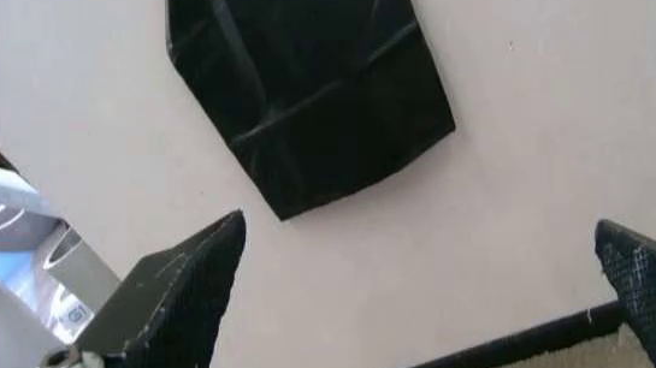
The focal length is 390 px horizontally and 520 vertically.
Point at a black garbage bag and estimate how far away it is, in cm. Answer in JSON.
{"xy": [297, 45], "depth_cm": 47.3}
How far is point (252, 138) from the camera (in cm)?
55.2
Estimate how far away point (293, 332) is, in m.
0.793
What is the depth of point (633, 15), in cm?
43.6
